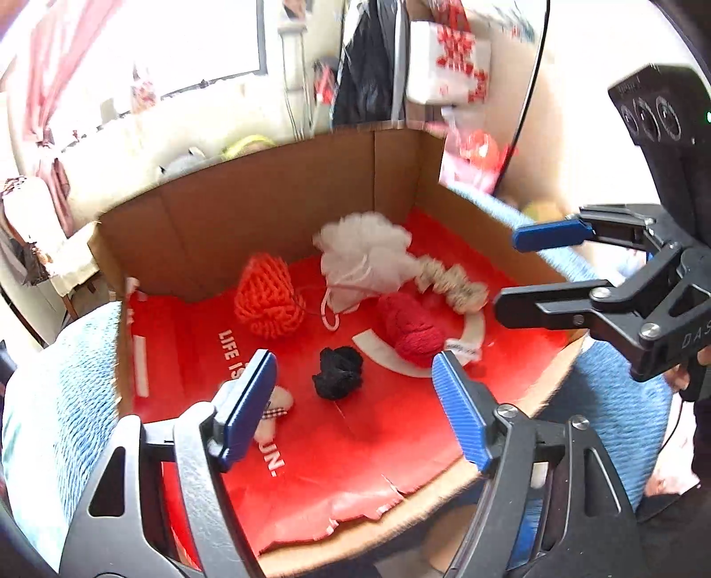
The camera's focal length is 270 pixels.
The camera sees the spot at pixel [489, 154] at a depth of 70.6 centimeters.
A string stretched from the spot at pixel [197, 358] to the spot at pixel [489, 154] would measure 88.3 centimeters.
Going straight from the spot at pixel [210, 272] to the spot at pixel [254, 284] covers 7.4 centimeters.
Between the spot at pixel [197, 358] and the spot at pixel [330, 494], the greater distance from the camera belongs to the spot at pixel [197, 358].
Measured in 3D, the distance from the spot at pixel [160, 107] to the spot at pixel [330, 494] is 183.9 centimeters.
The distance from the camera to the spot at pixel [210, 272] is 25.5 centimeters.
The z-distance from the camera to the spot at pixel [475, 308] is 24.8 centimeters.
